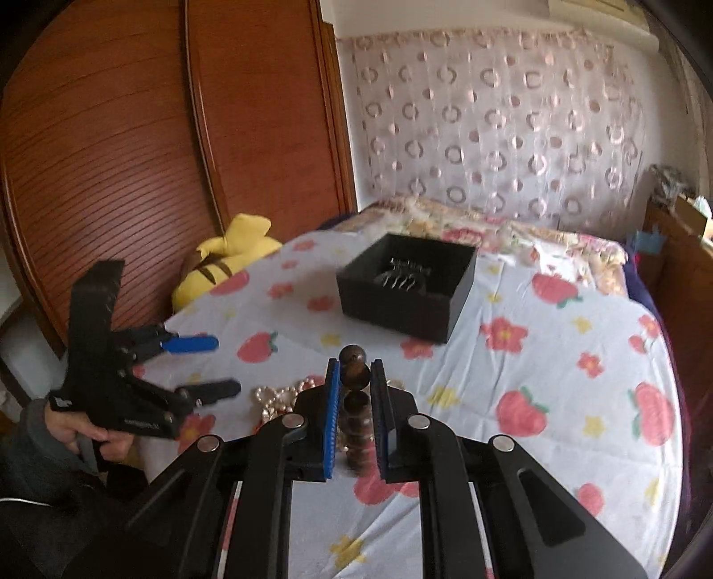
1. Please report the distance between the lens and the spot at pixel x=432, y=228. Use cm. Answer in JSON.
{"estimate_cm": 117.5}
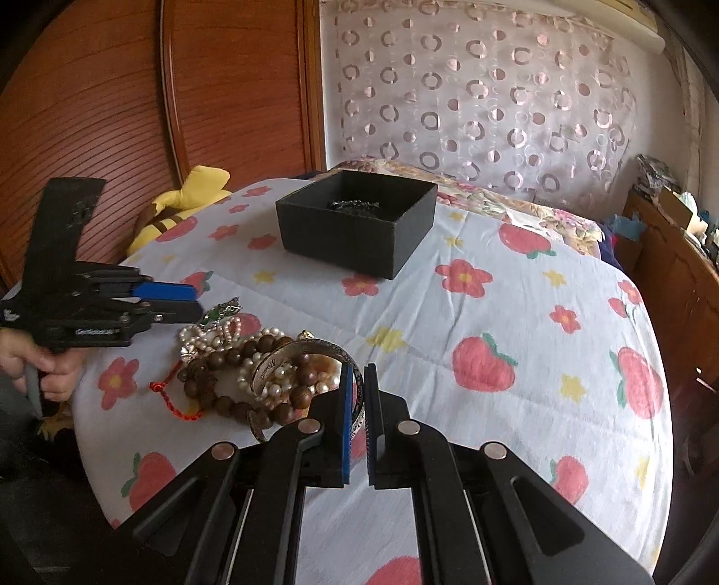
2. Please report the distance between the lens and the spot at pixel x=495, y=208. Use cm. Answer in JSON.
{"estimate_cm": 102.0}
